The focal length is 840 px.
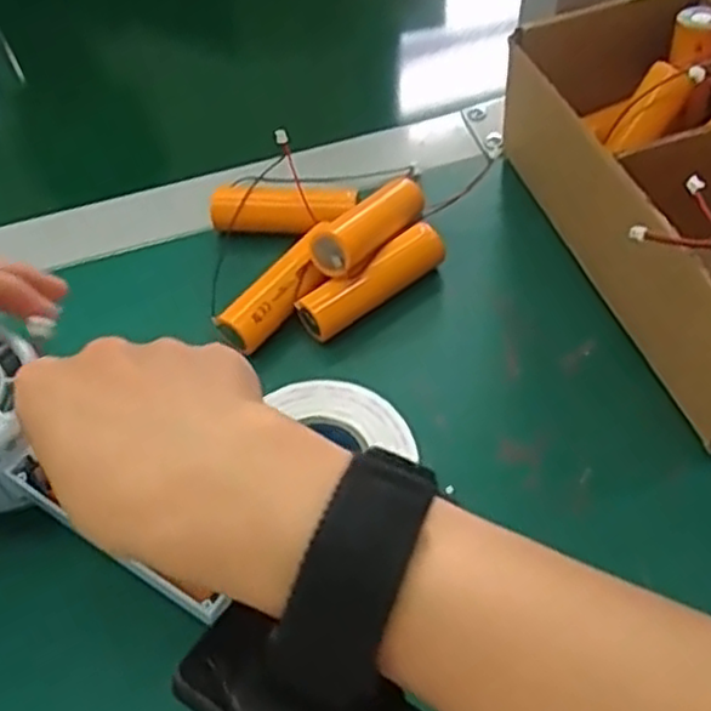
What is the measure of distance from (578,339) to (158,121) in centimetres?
62.9

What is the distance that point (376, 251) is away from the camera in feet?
1.246

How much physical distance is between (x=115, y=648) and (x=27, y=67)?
629 mm

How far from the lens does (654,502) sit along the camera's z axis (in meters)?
0.326

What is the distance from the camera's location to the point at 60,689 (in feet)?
0.990

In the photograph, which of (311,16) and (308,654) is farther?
(311,16)

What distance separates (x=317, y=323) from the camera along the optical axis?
1.218ft

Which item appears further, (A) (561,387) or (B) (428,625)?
(A) (561,387)

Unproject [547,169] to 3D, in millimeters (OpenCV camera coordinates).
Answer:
(88, -85, 383)

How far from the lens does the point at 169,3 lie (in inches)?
29.05

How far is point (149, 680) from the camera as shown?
294mm

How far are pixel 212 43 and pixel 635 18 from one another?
0.491 metres

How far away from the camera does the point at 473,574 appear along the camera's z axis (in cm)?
18.4

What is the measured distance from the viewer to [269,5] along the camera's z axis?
29.18 inches

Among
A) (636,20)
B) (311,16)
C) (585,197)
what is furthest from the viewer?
(311,16)

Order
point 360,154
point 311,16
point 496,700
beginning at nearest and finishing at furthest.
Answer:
point 496,700 < point 360,154 < point 311,16

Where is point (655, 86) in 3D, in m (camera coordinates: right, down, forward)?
(0.134, -0.120, 0.374)

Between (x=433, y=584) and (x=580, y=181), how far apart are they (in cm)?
22.5

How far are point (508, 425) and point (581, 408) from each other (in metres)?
0.032

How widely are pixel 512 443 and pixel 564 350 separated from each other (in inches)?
2.07

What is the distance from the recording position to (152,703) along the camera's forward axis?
29.1 centimetres

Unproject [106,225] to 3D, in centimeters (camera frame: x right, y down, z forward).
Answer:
(-13.3, -6.9, 44.5)

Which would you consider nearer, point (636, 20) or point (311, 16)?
point (636, 20)
